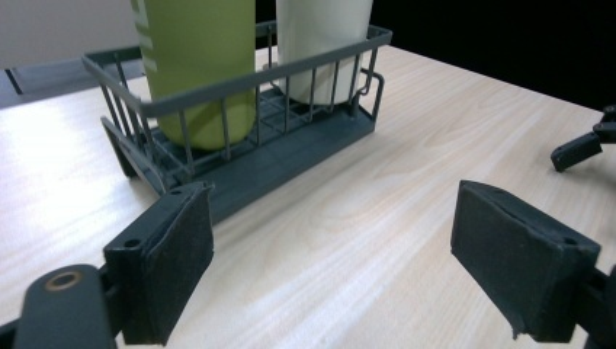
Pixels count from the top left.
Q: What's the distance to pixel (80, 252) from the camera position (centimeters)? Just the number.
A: 20.6
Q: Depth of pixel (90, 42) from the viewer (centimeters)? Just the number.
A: 130.4
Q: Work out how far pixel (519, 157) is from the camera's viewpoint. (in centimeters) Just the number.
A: 33.3
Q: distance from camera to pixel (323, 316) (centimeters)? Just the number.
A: 18.5
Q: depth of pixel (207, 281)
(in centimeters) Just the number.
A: 19.7
